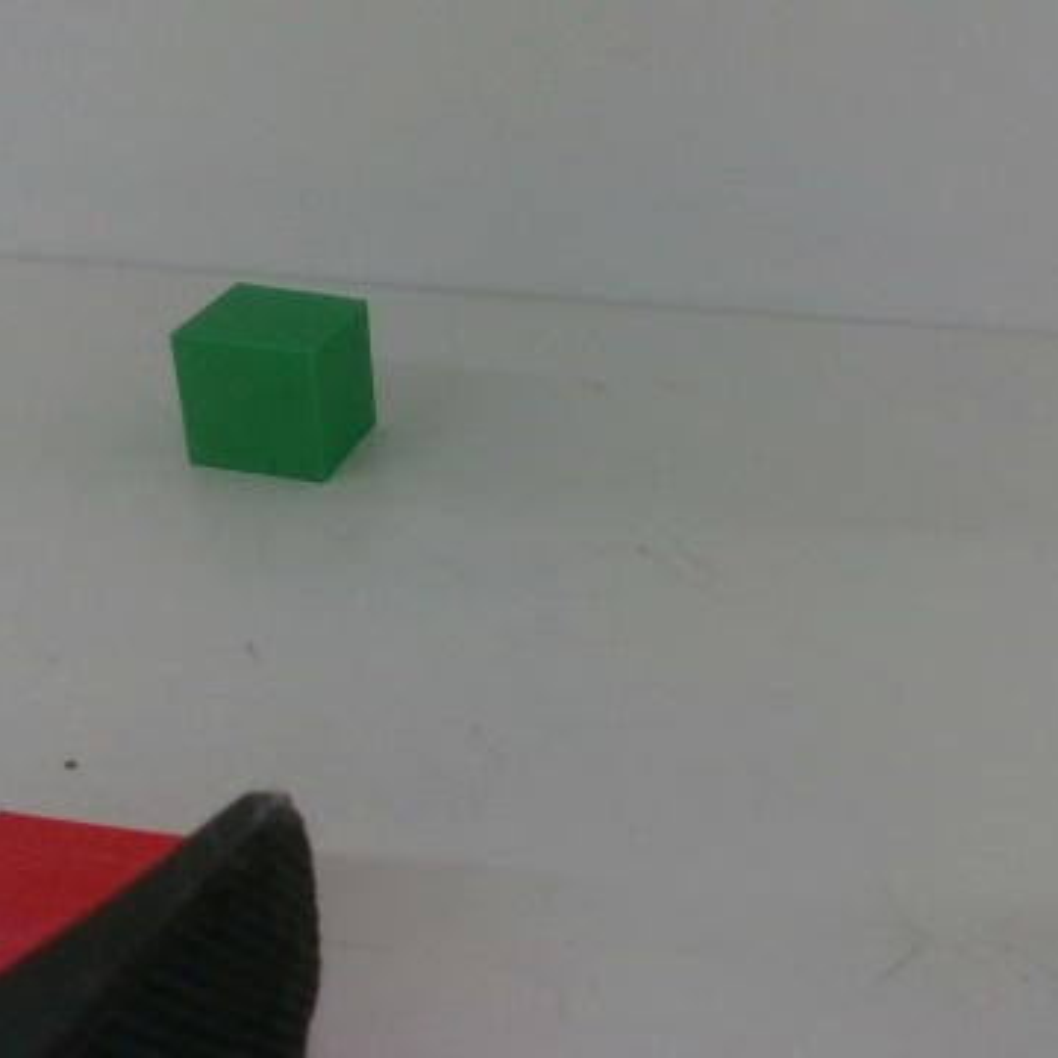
Q: Grasp planning: width of the green cube seen at (271, 348) (centimetres)?
A: It measures about 7.0cm.
Q: What is the distance between the camera and the green cube seen at (271, 348) (centimetres)?
A: I'd estimate 46.3cm.
